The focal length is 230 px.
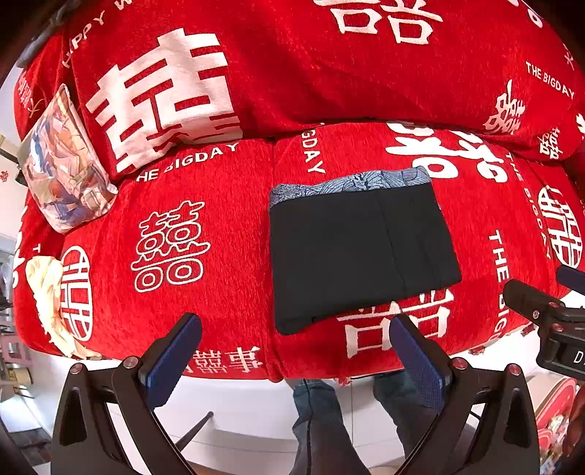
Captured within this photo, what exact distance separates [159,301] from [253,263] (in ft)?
0.674

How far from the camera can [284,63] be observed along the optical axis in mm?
314

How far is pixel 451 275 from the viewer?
10.51 inches

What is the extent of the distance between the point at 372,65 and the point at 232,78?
0.883ft

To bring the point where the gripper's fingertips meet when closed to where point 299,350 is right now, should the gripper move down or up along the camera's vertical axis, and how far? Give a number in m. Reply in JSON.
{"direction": "down", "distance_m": 0.138}

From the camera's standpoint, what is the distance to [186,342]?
9.6 centimetres

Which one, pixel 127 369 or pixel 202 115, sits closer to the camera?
pixel 127 369

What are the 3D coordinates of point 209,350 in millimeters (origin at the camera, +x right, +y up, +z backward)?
(-156, -186, -362)

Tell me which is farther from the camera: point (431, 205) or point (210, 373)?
point (210, 373)

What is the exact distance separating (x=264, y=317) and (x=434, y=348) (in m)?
0.323

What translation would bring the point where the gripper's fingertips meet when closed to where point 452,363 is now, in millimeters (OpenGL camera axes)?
(63, -11, 65)

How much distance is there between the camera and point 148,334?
1.192ft

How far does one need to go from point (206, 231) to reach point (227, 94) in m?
0.275

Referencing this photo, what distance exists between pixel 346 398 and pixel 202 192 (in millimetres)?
849

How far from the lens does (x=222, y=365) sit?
0.370 metres

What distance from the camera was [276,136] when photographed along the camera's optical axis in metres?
0.493

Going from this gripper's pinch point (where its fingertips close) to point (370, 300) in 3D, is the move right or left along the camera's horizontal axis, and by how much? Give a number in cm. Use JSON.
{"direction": "right", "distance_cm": 9.8}

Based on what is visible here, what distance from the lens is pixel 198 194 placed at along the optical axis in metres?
0.434

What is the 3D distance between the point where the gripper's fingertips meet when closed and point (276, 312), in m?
0.173

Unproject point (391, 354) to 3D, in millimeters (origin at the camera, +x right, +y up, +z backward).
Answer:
(169, -185, -337)

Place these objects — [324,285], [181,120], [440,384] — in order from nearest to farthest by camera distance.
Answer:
[440,384], [324,285], [181,120]

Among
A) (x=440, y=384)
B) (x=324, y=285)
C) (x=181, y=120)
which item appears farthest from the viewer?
(x=181, y=120)

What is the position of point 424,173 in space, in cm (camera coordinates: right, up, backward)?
(20.6, 12.1, -30.1)

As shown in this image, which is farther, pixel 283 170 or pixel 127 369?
pixel 283 170

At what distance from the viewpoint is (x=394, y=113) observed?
415mm

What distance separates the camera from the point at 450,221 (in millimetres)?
359

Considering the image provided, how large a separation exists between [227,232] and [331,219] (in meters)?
0.202
